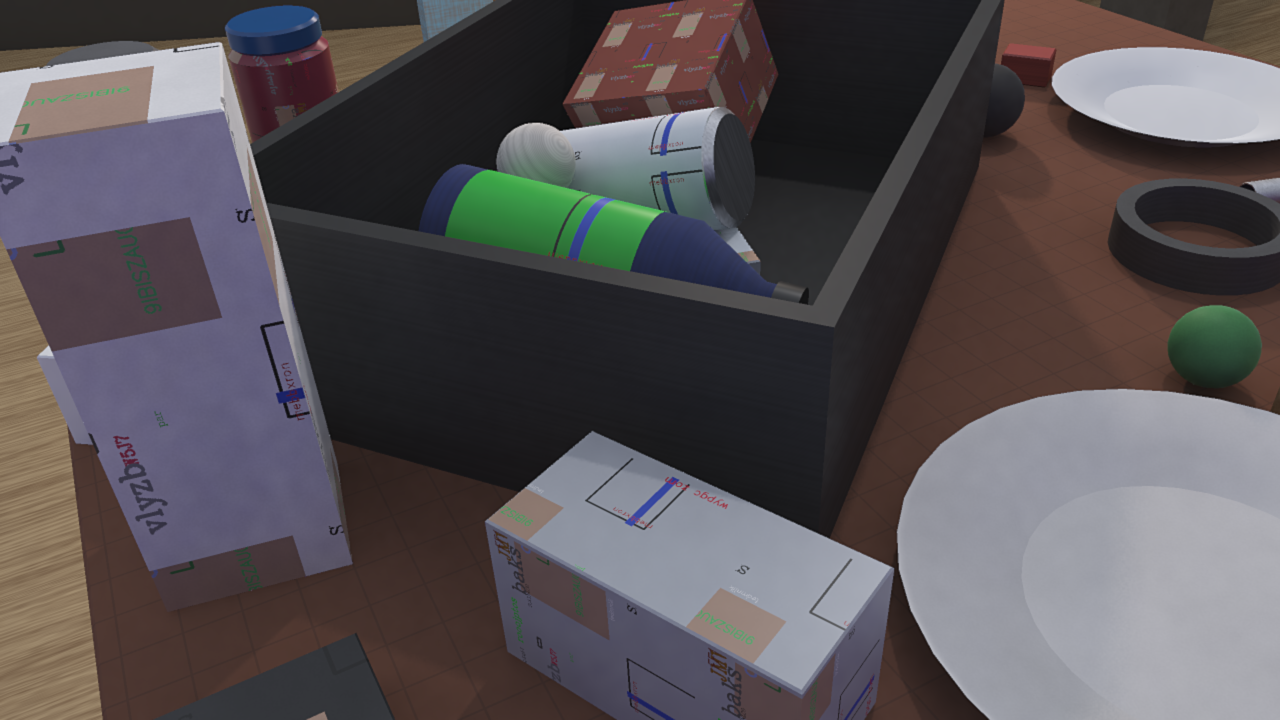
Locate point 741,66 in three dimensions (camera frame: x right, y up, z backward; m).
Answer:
(0.062, 0.180, -0.647)

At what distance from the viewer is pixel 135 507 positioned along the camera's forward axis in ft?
1.287

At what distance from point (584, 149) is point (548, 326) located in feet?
0.680

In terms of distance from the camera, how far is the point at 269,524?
0.416m

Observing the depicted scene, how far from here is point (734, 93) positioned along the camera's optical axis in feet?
2.099

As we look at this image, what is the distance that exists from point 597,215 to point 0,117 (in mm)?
251

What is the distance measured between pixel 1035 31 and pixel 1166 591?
2.195ft

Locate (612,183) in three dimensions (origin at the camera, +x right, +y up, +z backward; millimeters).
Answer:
(-15, 97, -578)

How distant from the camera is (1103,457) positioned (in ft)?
1.518

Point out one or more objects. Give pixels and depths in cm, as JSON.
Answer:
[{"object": "ball", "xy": [1214, 346], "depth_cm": 49.0}, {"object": "box", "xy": [171, 316], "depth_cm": 35.6}]

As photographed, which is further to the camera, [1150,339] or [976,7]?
[976,7]

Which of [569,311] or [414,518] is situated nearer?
[569,311]

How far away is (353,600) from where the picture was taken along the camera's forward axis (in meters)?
0.425

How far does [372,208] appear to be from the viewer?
584mm

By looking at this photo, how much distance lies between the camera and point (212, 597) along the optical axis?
1.400 feet

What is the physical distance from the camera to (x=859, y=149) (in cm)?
73.7

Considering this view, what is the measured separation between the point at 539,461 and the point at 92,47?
40.0 cm

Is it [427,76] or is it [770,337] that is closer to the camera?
[770,337]
